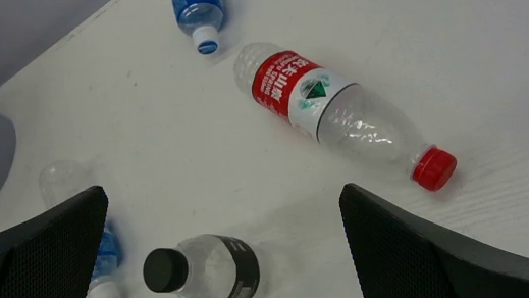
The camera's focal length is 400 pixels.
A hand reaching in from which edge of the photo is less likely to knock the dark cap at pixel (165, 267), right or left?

Right

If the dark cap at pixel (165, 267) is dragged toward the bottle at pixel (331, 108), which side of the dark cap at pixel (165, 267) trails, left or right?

Left

